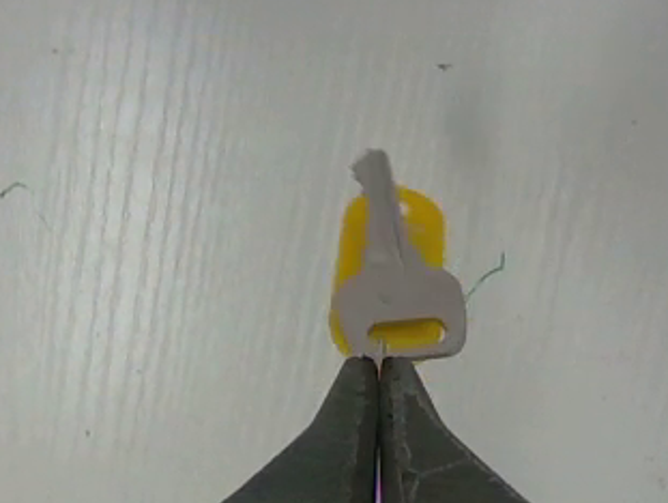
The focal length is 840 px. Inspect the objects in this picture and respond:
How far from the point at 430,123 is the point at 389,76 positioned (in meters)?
0.016

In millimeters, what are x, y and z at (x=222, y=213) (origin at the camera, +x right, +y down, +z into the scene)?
(-31, -10, 237)

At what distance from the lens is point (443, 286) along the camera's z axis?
155mm

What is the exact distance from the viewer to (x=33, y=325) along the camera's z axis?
253 millimetres

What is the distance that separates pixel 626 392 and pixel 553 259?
4.6 centimetres

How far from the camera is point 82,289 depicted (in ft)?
0.814

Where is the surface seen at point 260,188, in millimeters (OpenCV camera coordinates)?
(-20, -17, 234)

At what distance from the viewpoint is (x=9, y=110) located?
0.777 feet

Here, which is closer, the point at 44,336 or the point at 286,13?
the point at 286,13

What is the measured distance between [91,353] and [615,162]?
0.525 feet

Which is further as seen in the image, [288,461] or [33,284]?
[33,284]

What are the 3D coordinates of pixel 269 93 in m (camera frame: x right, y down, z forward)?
(-0.017, -0.042, 0.226)

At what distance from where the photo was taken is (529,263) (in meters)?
0.230

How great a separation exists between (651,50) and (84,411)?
192mm

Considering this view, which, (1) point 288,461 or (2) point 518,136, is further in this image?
(2) point 518,136

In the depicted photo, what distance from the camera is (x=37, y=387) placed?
0.849 ft

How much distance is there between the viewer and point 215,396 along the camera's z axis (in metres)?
0.252

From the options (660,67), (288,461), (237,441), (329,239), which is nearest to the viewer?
(288,461)

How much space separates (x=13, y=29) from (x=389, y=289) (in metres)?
0.139

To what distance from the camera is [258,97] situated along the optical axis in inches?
8.94

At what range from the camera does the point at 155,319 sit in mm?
248

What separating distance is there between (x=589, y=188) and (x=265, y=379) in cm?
10.8

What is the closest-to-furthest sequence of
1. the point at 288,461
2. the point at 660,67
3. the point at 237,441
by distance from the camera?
the point at 288,461, the point at 660,67, the point at 237,441
